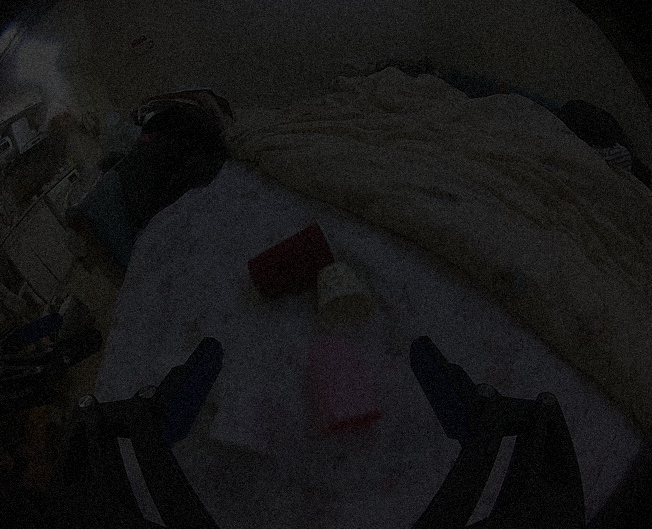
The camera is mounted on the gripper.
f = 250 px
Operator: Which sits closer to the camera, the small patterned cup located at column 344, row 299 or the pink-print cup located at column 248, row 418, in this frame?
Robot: pink-print cup
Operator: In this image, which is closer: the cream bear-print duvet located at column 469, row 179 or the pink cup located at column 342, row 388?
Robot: pink cup
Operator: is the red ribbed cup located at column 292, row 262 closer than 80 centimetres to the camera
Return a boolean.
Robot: True
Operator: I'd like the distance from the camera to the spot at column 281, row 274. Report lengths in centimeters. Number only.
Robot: 34.4
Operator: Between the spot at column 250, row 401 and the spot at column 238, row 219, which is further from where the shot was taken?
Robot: spot at column 238, row 219
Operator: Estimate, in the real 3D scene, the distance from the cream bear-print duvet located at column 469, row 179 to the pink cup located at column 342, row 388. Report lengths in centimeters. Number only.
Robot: 41.0
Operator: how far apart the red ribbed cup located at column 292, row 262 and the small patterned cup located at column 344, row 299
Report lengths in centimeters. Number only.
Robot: 9.8
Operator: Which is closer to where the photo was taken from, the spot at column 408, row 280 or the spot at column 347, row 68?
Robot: spot at column 408, row 280
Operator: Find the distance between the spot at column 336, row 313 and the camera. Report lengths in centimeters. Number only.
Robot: 29.5
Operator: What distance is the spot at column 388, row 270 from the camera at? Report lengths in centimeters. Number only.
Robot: 34.8
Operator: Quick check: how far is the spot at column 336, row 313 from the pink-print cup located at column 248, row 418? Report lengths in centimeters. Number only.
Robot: 15.7
